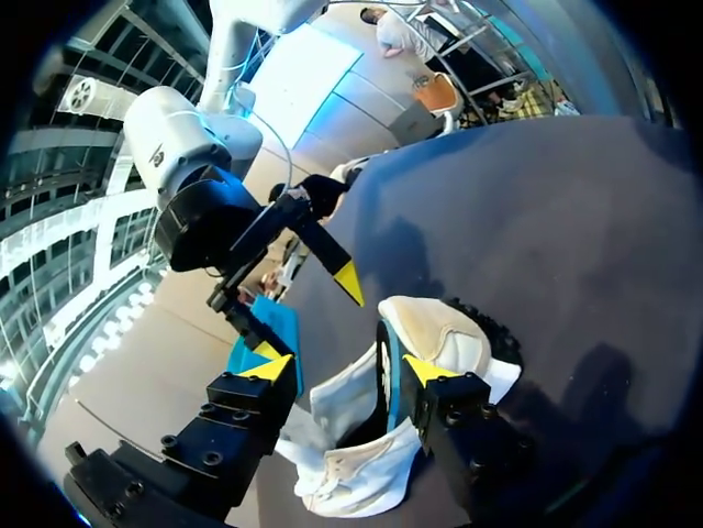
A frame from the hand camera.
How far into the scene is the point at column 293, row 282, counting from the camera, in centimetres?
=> 102.6
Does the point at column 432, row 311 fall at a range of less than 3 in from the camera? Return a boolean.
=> false
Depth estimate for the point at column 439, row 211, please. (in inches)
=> 13.5
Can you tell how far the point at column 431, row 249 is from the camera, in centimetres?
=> 32.2
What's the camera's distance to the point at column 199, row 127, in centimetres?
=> 16.9
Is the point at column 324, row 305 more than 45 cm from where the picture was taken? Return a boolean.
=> true
